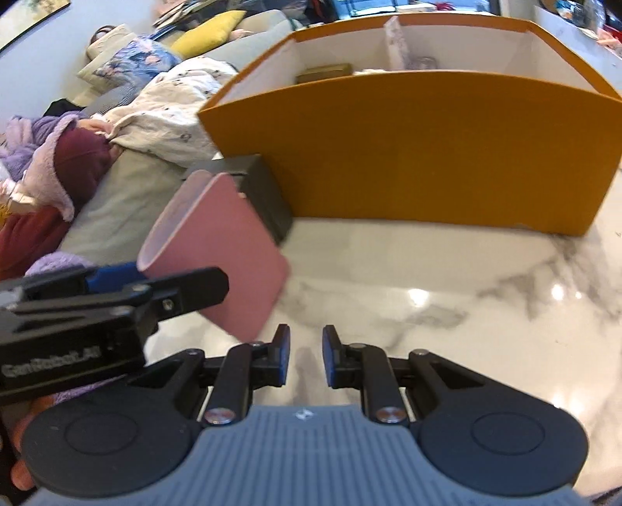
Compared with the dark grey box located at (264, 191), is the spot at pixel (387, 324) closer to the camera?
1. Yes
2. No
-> 1
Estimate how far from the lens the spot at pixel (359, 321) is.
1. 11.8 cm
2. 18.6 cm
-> 2
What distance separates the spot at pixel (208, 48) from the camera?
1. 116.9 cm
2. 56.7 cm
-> 1
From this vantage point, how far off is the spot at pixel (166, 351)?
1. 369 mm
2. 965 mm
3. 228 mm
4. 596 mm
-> 3
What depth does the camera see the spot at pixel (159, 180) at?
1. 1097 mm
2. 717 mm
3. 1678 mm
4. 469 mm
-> 2
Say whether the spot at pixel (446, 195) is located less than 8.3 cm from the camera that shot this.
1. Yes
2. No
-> 2
